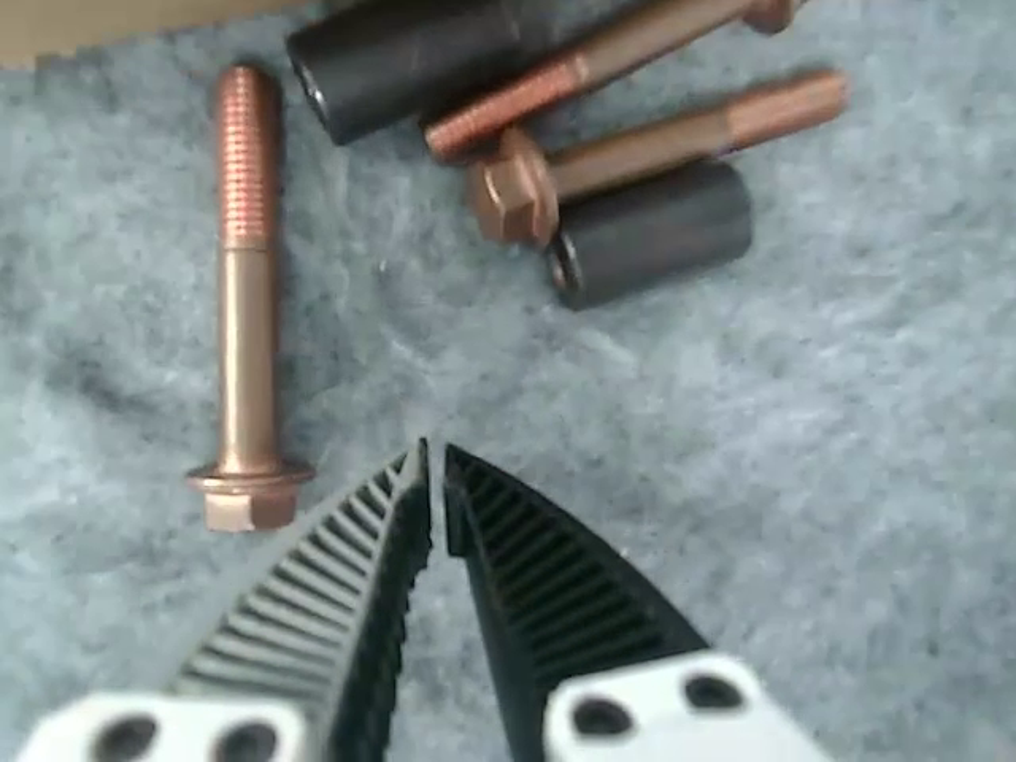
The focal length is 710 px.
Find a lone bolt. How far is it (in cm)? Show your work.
Pixel: (243, 292)
Opposite edges: (246, 530), (279, 84)
Size in pixels = √((279 - 246)² + (530 - 84)²) = 447 px
Real size ≈ 7.2 cm
Distance = focal length × real size / size in pixels = 710 × 7.2 / 447 = 11.4 cm
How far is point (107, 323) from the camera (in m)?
0.118
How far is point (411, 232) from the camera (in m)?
0.120
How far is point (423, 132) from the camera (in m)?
0.118
